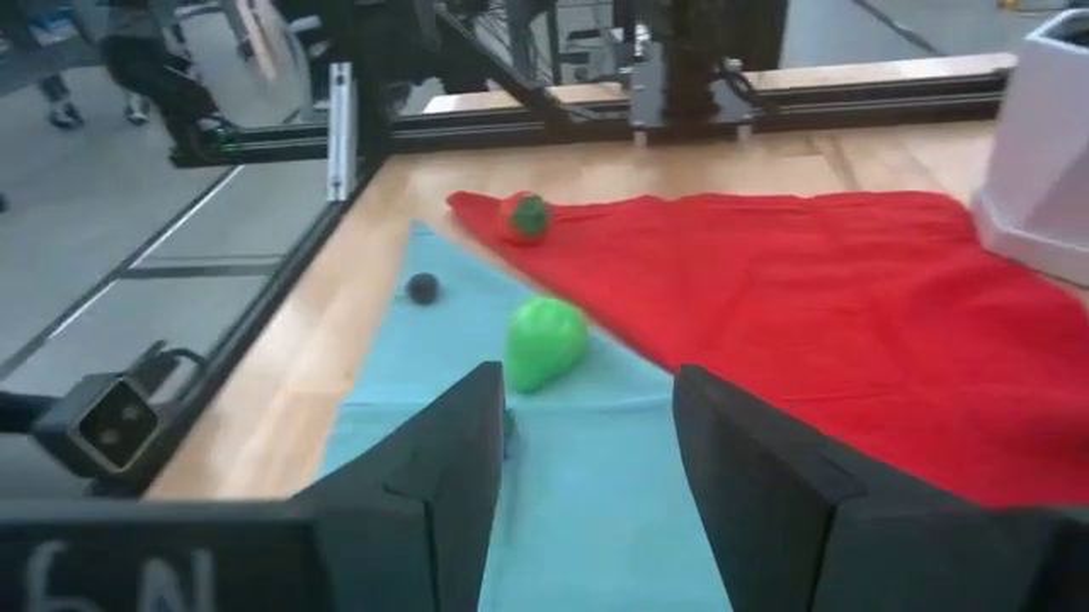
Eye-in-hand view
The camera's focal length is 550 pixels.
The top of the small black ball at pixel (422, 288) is 1.9 cm above the table.
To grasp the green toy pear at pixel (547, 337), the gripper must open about 4.9 cm.
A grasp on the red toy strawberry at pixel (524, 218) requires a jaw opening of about 4.2 cm.
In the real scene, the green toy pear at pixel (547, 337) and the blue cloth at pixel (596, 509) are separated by 10.3 cm, point to point.
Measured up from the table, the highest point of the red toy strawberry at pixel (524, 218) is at 4.3 cm.
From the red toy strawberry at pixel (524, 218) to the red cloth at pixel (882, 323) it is 26.4 cm.
